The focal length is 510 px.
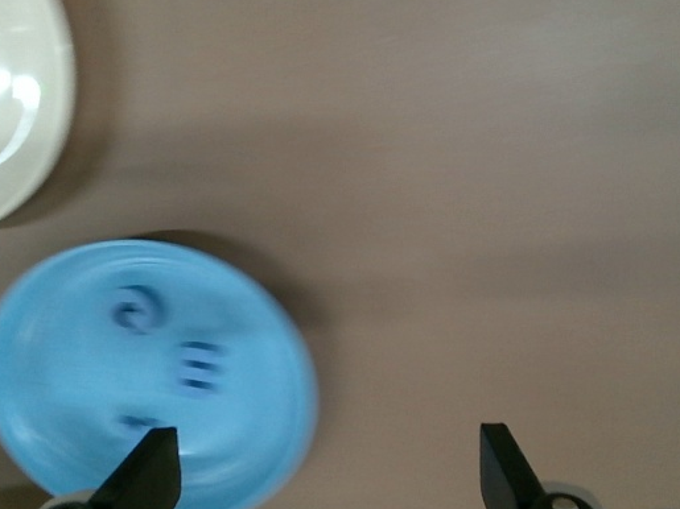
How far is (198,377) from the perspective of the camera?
0.33 meters

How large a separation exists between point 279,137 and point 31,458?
259 millimetres

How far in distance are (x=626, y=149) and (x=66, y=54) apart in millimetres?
310

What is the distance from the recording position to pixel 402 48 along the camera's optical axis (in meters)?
0.28

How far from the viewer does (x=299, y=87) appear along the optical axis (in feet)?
0.94

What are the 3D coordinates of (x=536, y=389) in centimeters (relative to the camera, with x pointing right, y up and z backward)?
(13.1, -9.0, -33.3)

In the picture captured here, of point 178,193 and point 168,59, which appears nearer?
point 168,59

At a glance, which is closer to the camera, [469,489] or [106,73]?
[106,73]

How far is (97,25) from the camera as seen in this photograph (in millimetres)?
280

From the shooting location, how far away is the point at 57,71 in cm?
26.9

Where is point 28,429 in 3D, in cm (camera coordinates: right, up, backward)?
(-19.8, -11.1, -33.3)

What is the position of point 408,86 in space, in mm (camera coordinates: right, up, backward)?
(38, 94, -283)

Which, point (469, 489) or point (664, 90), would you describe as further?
point (469, 489)

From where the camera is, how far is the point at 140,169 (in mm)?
302

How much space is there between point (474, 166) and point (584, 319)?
123mm

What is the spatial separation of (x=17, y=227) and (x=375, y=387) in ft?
0.79

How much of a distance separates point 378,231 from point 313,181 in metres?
0.05

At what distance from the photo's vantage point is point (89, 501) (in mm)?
116

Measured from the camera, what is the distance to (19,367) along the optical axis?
12.74 inches

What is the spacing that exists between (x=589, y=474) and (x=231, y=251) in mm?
290

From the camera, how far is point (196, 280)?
311 mm
